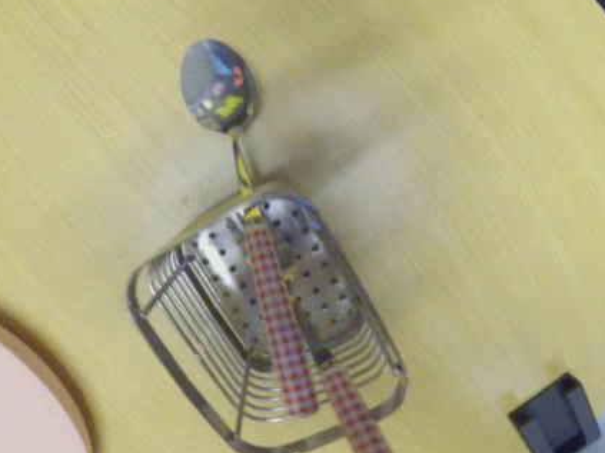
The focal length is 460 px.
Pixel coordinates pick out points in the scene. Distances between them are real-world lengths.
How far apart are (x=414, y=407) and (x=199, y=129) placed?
0.760 feet

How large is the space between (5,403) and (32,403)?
0.025 m

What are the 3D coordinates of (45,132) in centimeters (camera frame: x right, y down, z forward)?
(-14.8, -6.8, 23.5)

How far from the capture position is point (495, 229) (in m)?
0.260

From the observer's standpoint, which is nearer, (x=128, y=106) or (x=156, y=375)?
(x=128, y=106)

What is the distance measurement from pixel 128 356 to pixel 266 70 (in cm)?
21.0

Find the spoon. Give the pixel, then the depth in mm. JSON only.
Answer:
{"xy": [216, 87], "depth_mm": 227}

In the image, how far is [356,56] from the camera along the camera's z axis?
242mm

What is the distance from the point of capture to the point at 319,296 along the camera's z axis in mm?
251

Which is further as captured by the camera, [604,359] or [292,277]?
[604,359]

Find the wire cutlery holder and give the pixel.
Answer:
(265, 323)

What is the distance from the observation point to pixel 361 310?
254 mm

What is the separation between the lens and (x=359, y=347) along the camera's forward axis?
25.9 centimetres

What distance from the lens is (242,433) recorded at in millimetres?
266

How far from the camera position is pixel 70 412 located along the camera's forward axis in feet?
0.765

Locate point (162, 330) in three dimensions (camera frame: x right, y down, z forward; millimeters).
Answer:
(-83, 70, 258)

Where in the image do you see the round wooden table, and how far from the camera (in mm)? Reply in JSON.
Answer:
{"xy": [474, 106], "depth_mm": 251}

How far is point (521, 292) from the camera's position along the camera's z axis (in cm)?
26.4

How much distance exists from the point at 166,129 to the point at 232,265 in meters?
0.094
